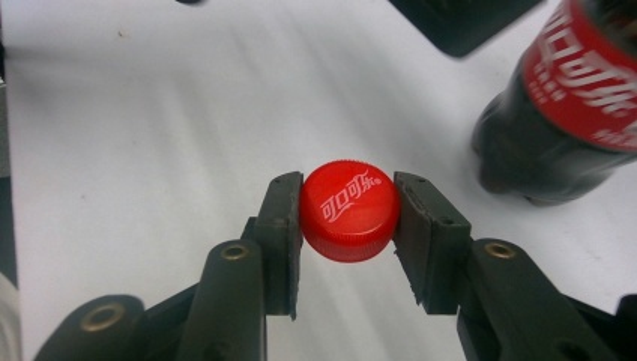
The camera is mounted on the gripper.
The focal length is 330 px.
Query: In terms of distance to the camera, which is greater: the bottle located at (564, 113) or point (149, 152)? Use a full sentence.
Result: Of the pair the bottle located at (564, 113) and point (149, 152), the one farther out is point (149, 152).
Query: Which is farther from the spot the photo was taken from, point (440, 139) or the red cap located at (349, 208)? Use a full sentence.
Result: Of point (440, 139) and the red cap located at (349, 208), the more distant from the viewpoint is point (440, 139).
Query: Report the depth value at point (53, 41). (Unit: centimeters) Tell me briefly.
Result: The image puts point (53, 41) at a depth of 24.5 cm.
Query: depth of point (84, 30)
(Unit: centimeters) Tell me briefly.
Result: Point (84, 30) appears at a camera distance of 24.9 cm.
Query: How far does point (161, 218) lie from the point of view of this shot, in centimeters? Tell me briefly.
Result: The image puts point (161, 218) at a depth of 18.1 cm.
Query: Which is the far one, point (71, 80) or point (600, 72)? Use a full sentence.
Result: Between point (600, 72) and point (71, 80), the one that lies farther from the camera is point (71, 80).
Query: Between the bottle located at (564, 113) and the red cap located at (349, 208), what's the distance, in centimeters? Use a full sentence.
Result: The segment joining the bottle located at (564, 113) and the red cap located at (349, 208) has a length of 9.0 cm.
